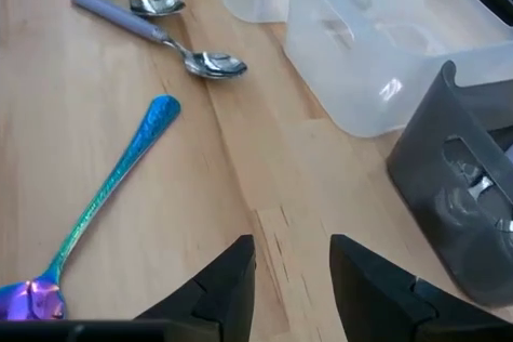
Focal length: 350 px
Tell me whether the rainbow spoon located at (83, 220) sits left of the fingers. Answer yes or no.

yes

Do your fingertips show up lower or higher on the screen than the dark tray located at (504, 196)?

The fingertips are lower in the photo.

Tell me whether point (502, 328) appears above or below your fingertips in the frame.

In the frame, point (502, 328) is below the fingertips.

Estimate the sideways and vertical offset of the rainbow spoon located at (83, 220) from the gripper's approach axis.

Go 0.110 metres to the left and 0.029 metres down.

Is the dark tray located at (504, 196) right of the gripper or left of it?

Right, I think.

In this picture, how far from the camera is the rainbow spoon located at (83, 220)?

About 0.191 metres.

